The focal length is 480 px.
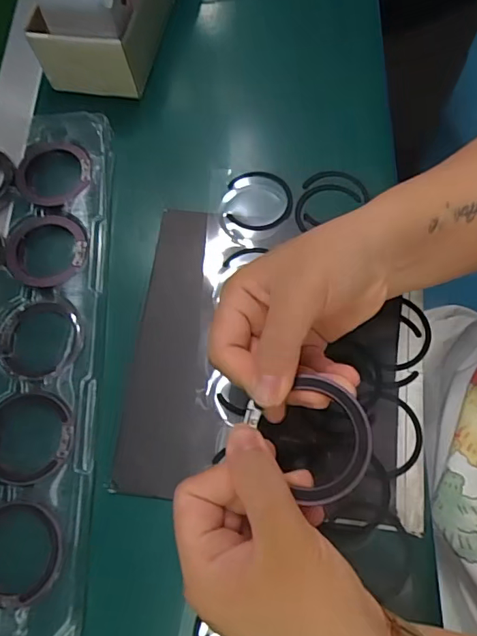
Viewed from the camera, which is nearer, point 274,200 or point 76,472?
point 76,472

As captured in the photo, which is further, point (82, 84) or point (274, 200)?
point (82, 84)

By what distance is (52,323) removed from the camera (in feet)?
1.114

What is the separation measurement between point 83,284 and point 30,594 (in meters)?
0.194

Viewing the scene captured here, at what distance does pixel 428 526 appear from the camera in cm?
28.5

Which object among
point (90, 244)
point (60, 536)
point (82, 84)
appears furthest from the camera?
point (82, 84)

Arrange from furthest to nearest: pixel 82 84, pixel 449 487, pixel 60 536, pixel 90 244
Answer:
pixel 82 84
pixel 90 244
pixel 449 487
pixel 60 536

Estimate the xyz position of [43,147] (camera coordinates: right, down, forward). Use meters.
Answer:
(-0.154, -0.135, 0.382)

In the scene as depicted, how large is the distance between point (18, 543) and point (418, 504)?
23.8 cm

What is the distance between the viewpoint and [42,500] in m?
0.295

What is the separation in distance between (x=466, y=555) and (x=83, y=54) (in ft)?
1.467

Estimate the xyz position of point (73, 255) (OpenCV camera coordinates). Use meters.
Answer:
(-0.121, -0.045, 0.353)

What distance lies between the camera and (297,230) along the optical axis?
1.176ft

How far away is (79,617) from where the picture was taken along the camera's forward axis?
0.896 ft

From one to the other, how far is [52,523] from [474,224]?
0.991 ft

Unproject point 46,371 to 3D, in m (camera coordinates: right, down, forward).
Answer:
(-0.130, 0.036, 0.327)

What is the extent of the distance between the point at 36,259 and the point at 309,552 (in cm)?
27.7

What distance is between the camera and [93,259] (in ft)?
1.155

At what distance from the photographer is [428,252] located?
0.271m

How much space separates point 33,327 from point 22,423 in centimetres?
6.8

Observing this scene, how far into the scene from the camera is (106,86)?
1.327 feet

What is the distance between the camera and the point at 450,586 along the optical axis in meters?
0.364
